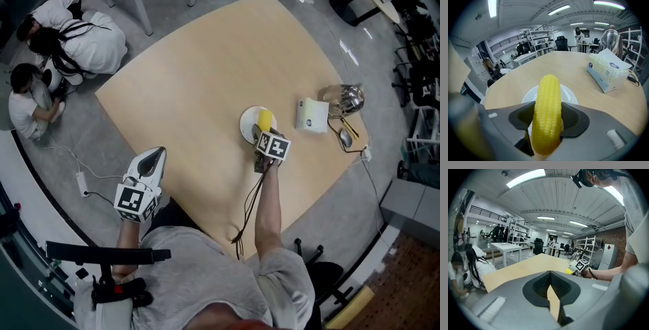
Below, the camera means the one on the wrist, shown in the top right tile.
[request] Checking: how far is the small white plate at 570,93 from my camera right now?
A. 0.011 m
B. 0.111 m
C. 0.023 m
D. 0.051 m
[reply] B.
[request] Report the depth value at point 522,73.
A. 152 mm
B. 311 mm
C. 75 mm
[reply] B.
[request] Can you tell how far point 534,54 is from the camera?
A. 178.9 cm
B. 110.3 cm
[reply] B.
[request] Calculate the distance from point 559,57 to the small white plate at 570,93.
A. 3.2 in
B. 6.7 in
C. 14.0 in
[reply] C.
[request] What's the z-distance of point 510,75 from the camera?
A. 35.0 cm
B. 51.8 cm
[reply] A.
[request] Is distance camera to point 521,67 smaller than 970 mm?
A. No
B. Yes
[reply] B.
